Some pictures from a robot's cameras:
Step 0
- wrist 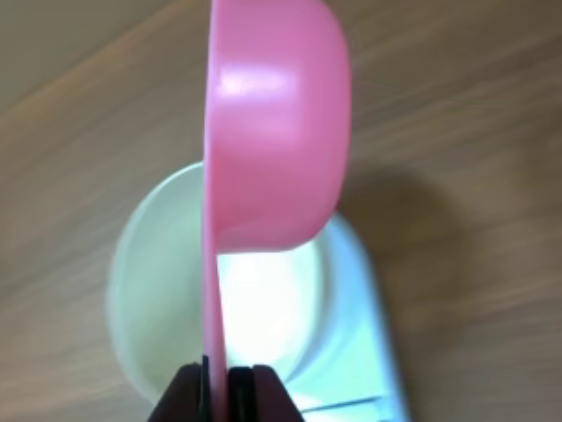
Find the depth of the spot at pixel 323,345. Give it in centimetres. 40.5 cm
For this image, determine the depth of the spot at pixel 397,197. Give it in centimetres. 44.6 cm
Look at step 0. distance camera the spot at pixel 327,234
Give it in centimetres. 42.7 cm
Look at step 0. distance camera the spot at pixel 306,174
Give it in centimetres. 11.7 cm
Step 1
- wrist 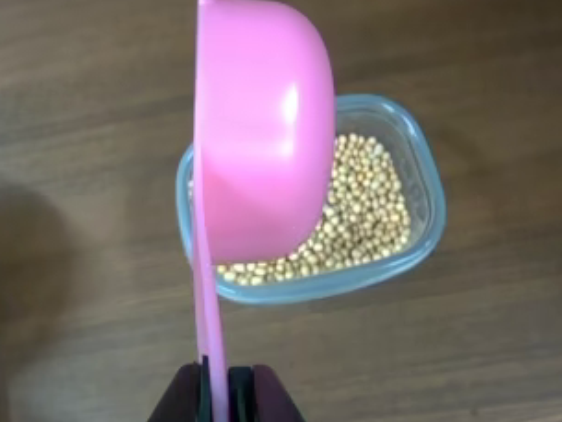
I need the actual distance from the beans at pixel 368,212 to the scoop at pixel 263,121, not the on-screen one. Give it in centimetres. 29.9 cm
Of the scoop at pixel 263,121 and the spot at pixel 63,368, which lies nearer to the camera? the scoop at pixel 263,121
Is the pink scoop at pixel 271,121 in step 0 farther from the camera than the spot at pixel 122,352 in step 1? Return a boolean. false
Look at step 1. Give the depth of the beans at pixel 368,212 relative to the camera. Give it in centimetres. 40.5 cm
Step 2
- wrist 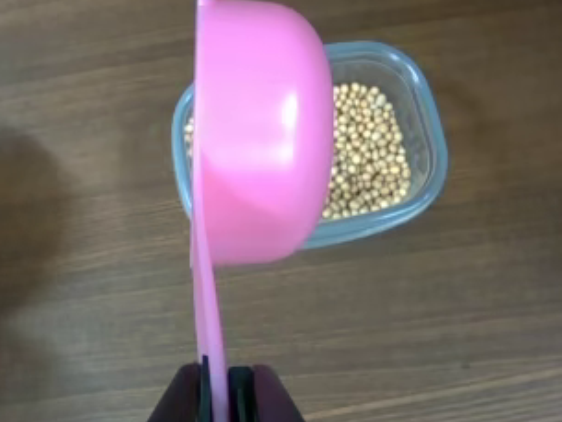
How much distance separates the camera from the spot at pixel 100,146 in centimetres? 43.1 cm
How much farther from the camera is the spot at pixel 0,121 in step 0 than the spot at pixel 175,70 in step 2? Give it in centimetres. 30.4 cm
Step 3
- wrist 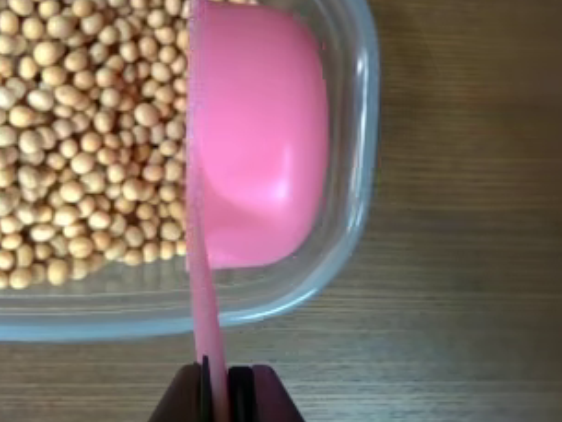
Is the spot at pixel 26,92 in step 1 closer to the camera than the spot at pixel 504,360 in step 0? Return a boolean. false
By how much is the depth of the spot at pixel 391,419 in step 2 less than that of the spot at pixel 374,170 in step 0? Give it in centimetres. 6.3 cm
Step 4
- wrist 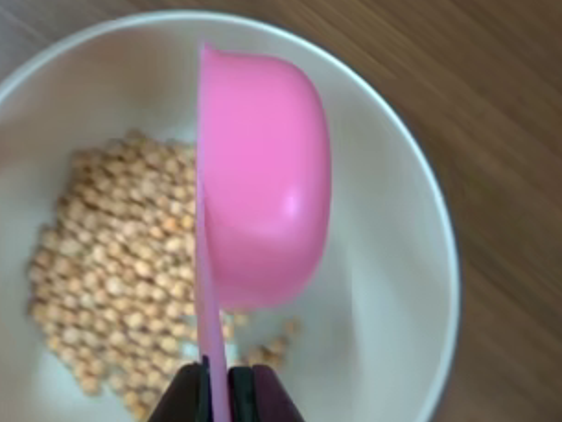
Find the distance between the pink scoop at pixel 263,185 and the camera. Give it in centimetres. 13.7 cm
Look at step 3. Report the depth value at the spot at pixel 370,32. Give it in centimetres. 17.1 cm
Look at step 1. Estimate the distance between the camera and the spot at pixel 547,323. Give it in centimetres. 42.2 cm
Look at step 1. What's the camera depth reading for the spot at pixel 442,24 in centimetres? 48.6 cm
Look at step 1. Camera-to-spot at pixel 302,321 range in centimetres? 42.1 cm
